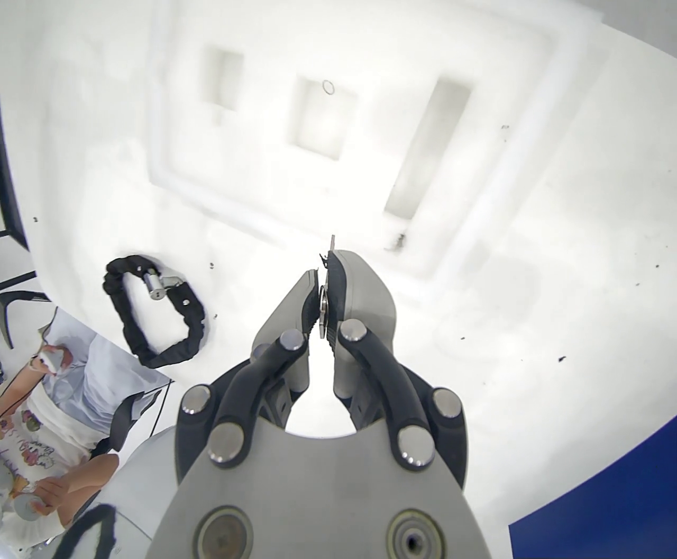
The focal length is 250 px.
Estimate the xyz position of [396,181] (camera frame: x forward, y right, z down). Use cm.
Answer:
(19.3, 5.1, -6.8)

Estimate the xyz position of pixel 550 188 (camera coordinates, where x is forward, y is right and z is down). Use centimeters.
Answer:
(18.2, 17.0, -6.2)

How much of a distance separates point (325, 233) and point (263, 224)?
2.89 inches

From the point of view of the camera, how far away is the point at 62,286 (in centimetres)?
48.5

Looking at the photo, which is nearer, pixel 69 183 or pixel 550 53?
pixel 550 53

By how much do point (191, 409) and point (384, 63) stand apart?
0.712 ft

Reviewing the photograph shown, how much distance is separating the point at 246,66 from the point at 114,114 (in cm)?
21.7

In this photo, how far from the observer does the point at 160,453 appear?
0.48 metres

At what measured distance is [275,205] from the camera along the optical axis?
0.23 meters

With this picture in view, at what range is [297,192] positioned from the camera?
0.22 meters

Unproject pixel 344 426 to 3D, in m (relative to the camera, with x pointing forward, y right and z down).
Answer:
(0.368, 0.020, 0.233)

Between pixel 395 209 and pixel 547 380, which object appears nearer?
pixel 395 209

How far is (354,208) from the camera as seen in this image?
211mm

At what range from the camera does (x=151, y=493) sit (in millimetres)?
415

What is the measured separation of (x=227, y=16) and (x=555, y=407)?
47.0cm

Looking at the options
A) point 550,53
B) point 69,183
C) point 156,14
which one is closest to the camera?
point 550,53

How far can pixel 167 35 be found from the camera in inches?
7.77

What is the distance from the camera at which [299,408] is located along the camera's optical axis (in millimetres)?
386

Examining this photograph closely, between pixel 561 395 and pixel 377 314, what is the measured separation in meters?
0.28

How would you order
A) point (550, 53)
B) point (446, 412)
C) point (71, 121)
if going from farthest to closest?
point (71, 121), point (550, 53), point (446, 412)

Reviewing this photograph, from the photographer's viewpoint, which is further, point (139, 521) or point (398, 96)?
point (139, 521)

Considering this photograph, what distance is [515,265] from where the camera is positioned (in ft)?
0.70

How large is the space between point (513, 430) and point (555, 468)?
3.29 inches
